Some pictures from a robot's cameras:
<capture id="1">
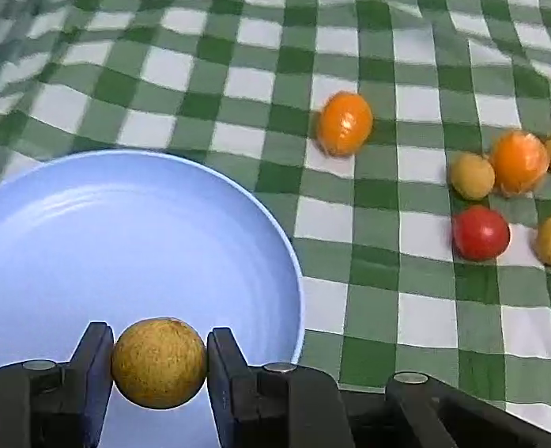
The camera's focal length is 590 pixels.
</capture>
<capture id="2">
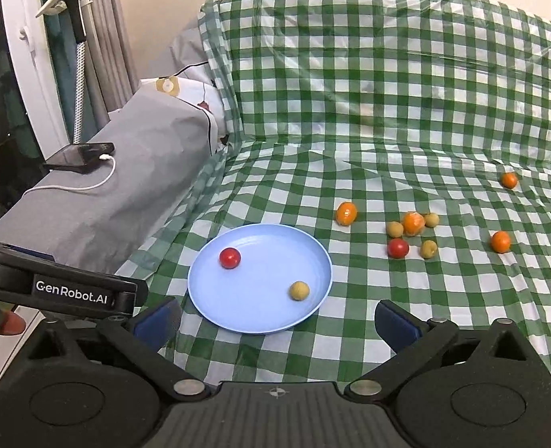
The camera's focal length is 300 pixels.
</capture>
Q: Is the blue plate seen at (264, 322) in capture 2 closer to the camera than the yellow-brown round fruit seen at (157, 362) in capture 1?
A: nope
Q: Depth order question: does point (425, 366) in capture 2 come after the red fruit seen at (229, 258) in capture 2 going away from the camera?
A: nope
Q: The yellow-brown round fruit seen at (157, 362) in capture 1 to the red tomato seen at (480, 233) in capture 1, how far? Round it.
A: approximately 24 centimeters
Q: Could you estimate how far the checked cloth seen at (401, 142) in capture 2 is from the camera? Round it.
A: approximately 68 centimeters
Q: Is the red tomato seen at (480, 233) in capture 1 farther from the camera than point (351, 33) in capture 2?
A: nope
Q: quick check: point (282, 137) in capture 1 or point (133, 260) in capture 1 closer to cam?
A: point (133, 260) in capture 1
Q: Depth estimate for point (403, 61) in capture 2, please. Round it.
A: approximately 59 centimeters
